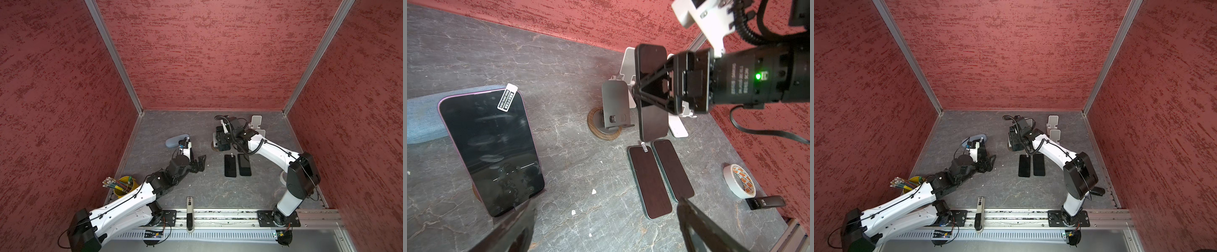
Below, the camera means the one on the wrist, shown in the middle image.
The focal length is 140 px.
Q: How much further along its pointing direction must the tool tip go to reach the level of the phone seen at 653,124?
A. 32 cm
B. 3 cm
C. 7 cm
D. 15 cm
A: D. 15 cm
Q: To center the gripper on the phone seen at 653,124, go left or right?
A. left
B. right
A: B. right
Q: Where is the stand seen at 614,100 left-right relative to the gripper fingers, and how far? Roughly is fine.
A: right 2 cm
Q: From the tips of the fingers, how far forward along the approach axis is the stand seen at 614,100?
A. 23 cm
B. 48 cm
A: A. 23 cm
